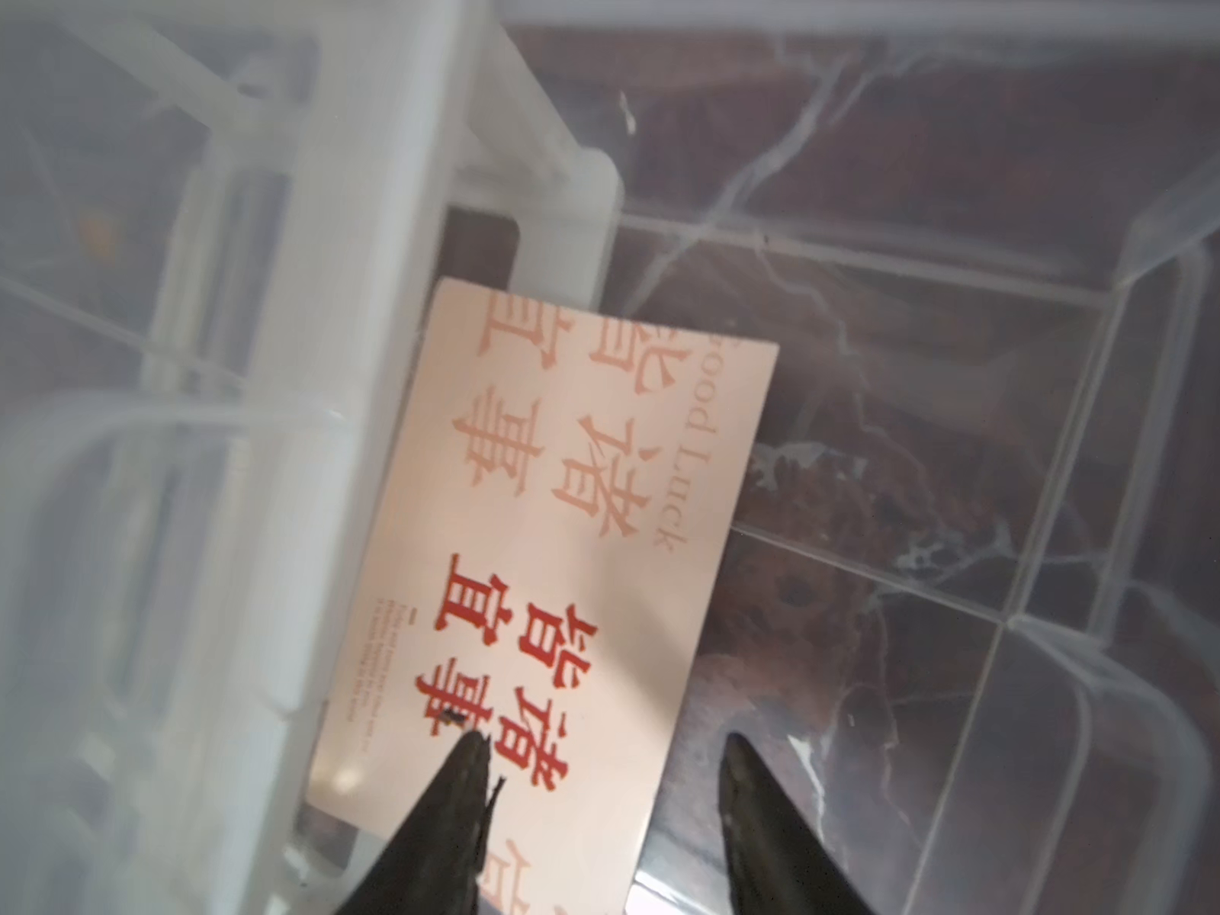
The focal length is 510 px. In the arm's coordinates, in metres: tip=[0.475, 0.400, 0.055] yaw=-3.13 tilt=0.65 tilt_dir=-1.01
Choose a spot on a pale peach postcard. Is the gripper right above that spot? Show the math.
Pale peach postcard: pixel (582, 424)
Going straight down, the gripper lands at: (642, 703)
Error right in the picture ≈ -0.015 m
Error up in the picture ≈ 0.061 m
Picture right, in the arm's axes = (cos(yaw), sin(yaw)) = (cos(-3.13), sin(-3.13)) = (-1.000, -0.012)
Picture up, in the arm's axes = (-sin(yaw), cos(yaw)) = (0.012, -1.000)
Move = error right × picture right + error up × picture up = -0.015 × (-1.000, -0.012) + 0.061 × (0.012, -1.000) = (0.016, -0.061) m
New position = tip + move = (0.475, 0.400) + (0.016, -0.061) = (0.491, 0.339) m
Distance to move = √(0.016² + (-0.061)²) = 0.063 m
Lined up (within 0.02 m)? 0.063 ≥ 0.02, so no
